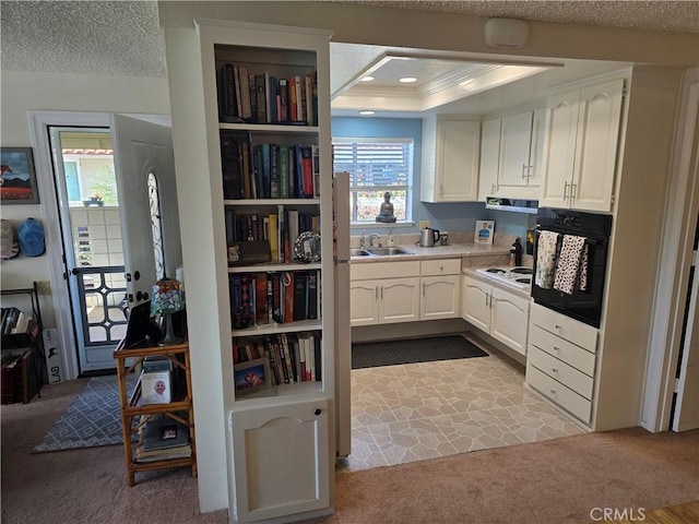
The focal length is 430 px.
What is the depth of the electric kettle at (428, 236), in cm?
455.1
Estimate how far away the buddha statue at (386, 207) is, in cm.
459.4
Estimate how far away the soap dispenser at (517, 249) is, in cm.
418.8
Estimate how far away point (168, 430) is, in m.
2.43
